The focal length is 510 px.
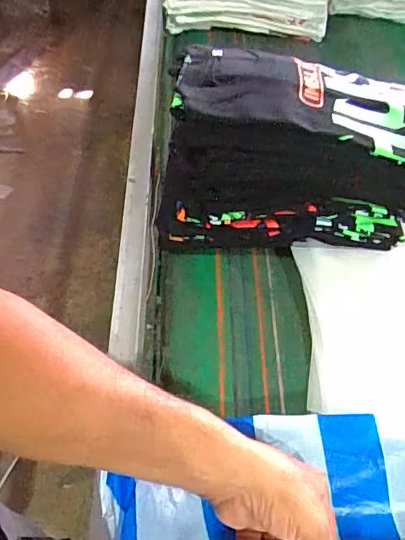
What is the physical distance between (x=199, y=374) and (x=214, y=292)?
4.24 inches

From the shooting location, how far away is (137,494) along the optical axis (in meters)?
0.424

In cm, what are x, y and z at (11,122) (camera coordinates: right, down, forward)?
(-75.7, -58.6, 206.6)

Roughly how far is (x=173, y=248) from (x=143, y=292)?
65 millimetres

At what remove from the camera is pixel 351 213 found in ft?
1.985

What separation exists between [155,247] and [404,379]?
1.165 feet

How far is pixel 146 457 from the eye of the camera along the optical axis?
1.259 ft

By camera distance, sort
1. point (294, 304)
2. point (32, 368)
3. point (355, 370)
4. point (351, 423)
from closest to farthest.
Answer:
point (32, 368) < point (351, 423) < point (294, 304) < point (355, 370)

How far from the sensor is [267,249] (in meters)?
0.625

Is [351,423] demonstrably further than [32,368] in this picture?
Yes

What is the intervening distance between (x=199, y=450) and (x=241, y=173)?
30.3 cm

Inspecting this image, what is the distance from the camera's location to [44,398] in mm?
353

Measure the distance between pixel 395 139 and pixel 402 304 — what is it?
204 millimetres

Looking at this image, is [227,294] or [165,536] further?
[227,294]

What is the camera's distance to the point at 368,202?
0.609 m

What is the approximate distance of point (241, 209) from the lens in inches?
23.15

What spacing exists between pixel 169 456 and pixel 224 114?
0.344 m

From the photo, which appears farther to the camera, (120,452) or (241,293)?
(241,293)

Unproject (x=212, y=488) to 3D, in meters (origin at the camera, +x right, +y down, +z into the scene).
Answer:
(0.008, 0.169, 0.390)

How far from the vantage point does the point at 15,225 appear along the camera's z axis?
1823 millimetres

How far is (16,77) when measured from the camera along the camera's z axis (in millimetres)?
2231

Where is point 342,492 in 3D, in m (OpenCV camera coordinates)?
(0.128, 0.203, 0.461)

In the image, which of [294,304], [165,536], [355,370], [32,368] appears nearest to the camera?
[32,368]
